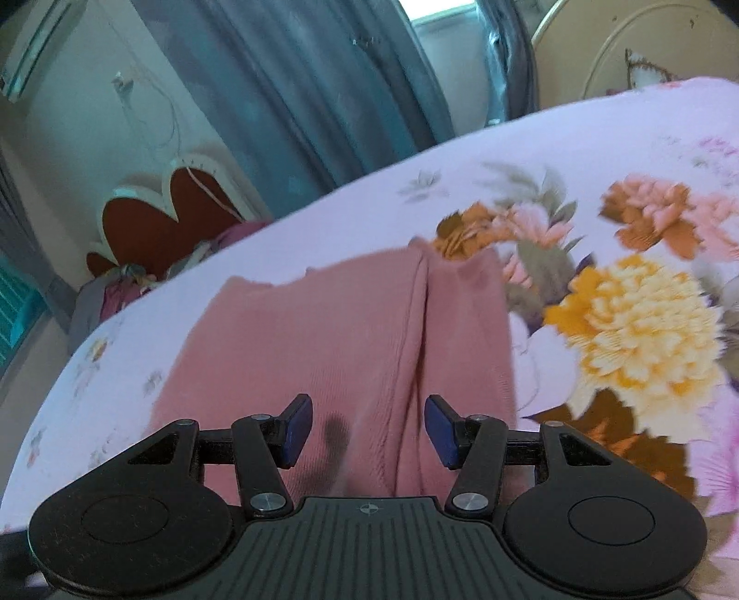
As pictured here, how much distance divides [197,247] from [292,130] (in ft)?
2.506

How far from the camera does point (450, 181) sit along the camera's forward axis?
0.343 metres

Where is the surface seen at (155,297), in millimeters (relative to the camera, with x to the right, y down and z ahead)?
(-438, -42, 610)

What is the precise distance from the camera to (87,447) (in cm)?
35.0

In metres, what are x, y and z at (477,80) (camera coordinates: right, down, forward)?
(0.388, -0.854, 0.977)

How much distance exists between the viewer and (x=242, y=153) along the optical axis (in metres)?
1.194

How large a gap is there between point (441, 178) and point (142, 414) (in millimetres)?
443

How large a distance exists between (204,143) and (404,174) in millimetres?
1281

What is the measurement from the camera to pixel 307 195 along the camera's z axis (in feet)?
4.256

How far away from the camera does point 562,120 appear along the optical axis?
34.2 centimetres

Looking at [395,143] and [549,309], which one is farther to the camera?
[395,143]

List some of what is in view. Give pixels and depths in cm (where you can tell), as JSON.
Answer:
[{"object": "garment", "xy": [333, 341]}, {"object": "red heart-shaped board", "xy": [156, 226], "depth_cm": 150.0}]

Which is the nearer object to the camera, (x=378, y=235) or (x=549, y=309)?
(x=549, y=309)

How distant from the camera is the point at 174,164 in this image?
1.275 m

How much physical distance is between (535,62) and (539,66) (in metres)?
0.027

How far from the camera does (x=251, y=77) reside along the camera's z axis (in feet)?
3.185

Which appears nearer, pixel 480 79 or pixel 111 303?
pixel 480 79

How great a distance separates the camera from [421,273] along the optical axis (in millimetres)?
215
